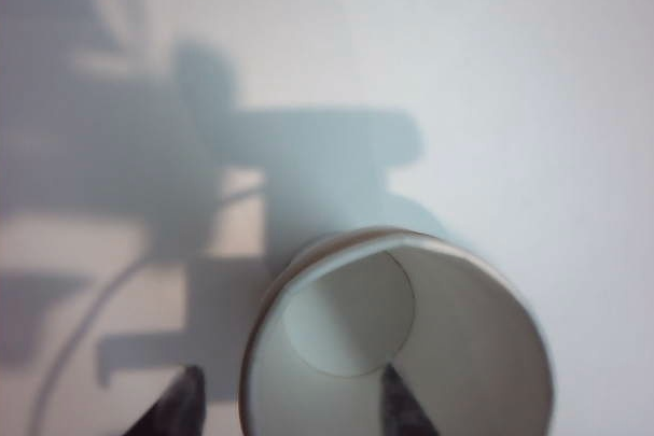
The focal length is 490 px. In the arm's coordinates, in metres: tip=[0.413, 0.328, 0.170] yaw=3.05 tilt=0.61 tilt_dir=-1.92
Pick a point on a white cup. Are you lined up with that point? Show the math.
White cup: at (371, 298)
Spot straight below the gripper: (274, 268)
Error right in the image ~ 0.040 m
Error up in the image ~ -0.010 m
Image right, in the arm's axes = (cos(yaw), sin(yaw)) = (cos(3.05), sin(3.05)) = (-0.996, 0.091)
Image up, in the arm's axes = (-sin(yaw), cos(yaw)) = (-0.091, -0.996)
Move = error right * image right + error up * image up = 0.040 * (-0.996, 0.091) + (-0.010) * (-0.091, -0.996) = (-0.039, 0.014) m
Target = tip + move = (0.413, 0.328) + (-0.039, 0.014) = (0.374, 0.342) m
Distance to move = sqrt((-0.039)**2 + 0.014**2) = 0.041 m
Lined up (within 0.02 m)? 0.041 >= 0.02, so no
